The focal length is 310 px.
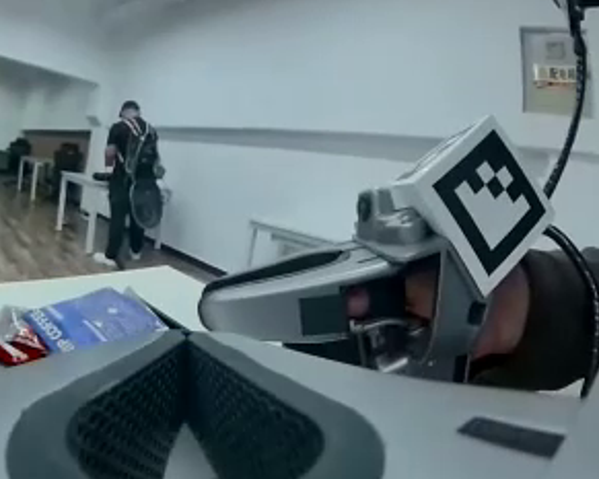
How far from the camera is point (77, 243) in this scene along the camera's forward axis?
269.3 centimetres

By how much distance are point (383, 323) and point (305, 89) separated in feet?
8.480

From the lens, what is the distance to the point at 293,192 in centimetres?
266.0

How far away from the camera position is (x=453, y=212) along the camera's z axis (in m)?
0.154

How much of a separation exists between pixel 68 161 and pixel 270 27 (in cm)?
356.9

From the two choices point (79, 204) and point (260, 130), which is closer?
point (260, 130)

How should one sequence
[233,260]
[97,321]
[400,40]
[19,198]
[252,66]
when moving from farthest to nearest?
[19,198], [233,260], [252,66], [400,40], [97,321]

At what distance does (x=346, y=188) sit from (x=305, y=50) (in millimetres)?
1187

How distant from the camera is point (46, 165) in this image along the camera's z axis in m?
3.829

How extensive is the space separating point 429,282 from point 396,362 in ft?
0.156

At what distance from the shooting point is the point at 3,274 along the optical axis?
5.246 feet

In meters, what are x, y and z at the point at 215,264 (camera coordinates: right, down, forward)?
(-0.827, 0.265, 3.096)

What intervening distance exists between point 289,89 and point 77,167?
140.84 inches

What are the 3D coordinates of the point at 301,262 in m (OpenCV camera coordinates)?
(0.002, 0.016, 0.225)

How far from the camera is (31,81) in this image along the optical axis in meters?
3.834

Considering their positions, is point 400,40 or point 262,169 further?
point 262,169

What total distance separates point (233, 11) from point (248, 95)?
96.8 cm

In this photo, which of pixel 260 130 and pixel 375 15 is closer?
pixel 375 15

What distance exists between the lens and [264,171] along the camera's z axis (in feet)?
9.005

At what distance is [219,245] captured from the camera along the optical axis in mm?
3051

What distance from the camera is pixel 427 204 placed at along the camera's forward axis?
0.154 meters

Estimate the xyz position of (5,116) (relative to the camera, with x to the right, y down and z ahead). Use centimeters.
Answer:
(-515.4, -212.4, 359.5)

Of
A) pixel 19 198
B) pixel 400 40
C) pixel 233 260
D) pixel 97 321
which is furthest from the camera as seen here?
pixel 19 198
